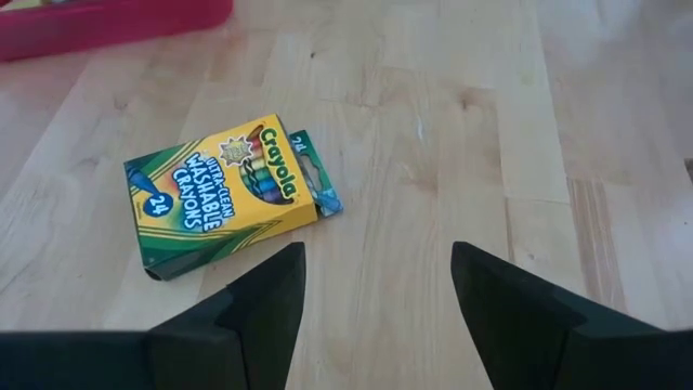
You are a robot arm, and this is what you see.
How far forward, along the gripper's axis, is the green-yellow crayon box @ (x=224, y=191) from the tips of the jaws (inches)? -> 3.9 in in the pointing direction.
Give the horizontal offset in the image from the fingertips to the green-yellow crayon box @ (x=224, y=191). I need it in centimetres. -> Best guess: 8.4 cm left.
